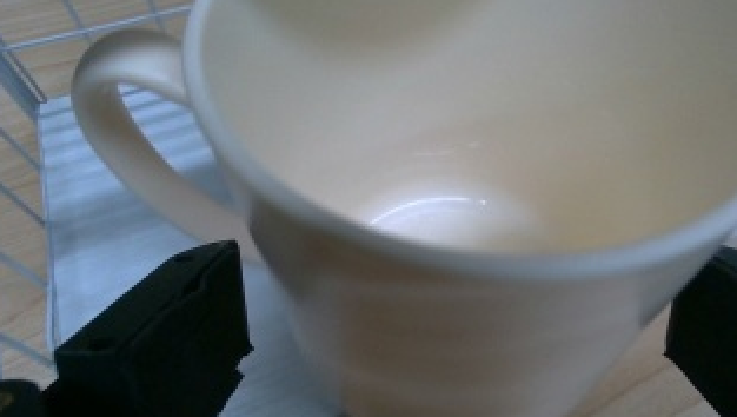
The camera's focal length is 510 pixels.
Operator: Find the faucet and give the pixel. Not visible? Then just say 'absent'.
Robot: absent
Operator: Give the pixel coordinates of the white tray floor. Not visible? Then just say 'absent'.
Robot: (102, 236)
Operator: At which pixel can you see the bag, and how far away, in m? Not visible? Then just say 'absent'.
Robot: absent
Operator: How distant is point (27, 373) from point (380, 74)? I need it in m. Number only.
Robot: 0.136
